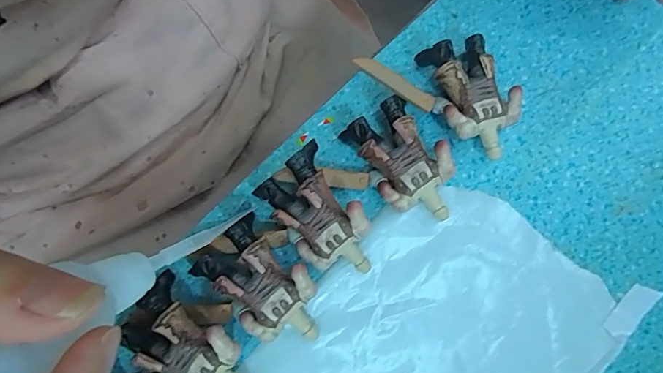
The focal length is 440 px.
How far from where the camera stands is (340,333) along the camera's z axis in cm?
19.9

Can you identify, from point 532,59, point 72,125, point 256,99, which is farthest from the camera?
point 256,99

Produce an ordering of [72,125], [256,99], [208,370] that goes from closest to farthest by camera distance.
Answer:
[208,370] < [72,125] < [256,99]

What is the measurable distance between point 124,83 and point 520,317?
27.3 centimetres

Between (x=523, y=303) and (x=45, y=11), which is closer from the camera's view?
(x=523, y=303)

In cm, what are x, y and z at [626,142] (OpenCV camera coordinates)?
(14.6, -2.2, 21.8)

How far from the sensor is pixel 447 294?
0.666 feet

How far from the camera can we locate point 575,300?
0.649ft

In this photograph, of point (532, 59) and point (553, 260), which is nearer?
point (553, 260)

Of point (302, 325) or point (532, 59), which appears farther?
point (532, 59)

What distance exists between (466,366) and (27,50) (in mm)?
281

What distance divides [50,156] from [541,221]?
12.17 inches

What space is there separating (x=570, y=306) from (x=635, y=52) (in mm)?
139

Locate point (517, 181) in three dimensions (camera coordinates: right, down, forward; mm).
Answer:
(90, -3, 213)

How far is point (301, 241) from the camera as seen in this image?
0.20 meters

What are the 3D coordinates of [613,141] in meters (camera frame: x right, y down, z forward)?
(0.141, -0.022, 0.219)

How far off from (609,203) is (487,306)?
0.08 metres

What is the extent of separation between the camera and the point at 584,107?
22.3 centimetres

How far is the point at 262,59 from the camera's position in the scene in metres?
0.36

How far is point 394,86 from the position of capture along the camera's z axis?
204 mm

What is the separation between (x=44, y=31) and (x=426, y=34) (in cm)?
21.0

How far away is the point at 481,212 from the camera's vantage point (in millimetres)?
210

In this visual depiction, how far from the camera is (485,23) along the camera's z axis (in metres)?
0.24
